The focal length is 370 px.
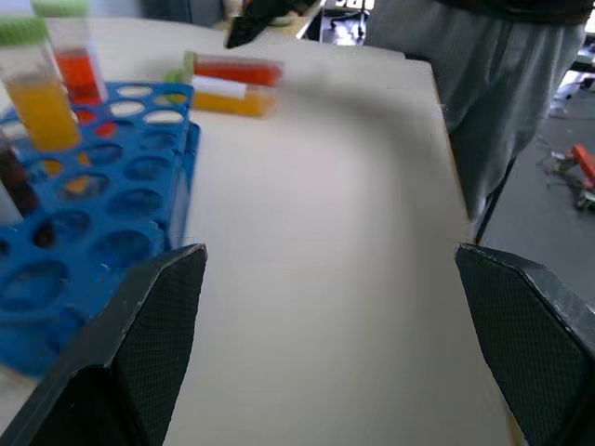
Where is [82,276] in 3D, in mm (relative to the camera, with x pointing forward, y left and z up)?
(169, 101, -25)

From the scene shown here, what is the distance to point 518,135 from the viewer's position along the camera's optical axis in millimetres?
766

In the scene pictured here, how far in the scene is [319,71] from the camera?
1.619 feet

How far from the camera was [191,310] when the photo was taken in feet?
0.291

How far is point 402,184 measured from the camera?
30.9 cm

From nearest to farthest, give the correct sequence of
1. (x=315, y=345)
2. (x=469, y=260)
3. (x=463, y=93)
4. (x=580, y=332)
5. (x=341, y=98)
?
(x=580, y=332), (x=469, y=260), (x=315, y=345), (x=341, y=98), (x=463, y=93)

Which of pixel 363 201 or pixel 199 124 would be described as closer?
pixel 363 201

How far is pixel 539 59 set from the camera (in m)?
0.655

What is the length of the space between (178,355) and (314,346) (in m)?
0.126

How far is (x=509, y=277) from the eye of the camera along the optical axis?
0.076m

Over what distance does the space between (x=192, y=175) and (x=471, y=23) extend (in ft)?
1.909

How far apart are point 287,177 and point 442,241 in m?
0.131

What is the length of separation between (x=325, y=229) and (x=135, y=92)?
0.211 metres

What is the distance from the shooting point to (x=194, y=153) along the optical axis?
31.6 cm

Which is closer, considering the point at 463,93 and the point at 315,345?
the point at 315,345

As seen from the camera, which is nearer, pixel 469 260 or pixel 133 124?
pixel 469 260

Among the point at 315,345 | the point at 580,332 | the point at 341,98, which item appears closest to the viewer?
the point at 580,332

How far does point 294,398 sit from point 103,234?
0.127 meters

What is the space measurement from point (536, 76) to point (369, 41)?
0.322 meters

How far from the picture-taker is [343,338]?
0.198 meters

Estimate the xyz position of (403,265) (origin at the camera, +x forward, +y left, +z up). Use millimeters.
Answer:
(241, -70, -27)

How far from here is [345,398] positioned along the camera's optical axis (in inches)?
6.87

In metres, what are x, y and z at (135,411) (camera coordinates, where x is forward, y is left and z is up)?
(0.061, 0.027, -0.032)
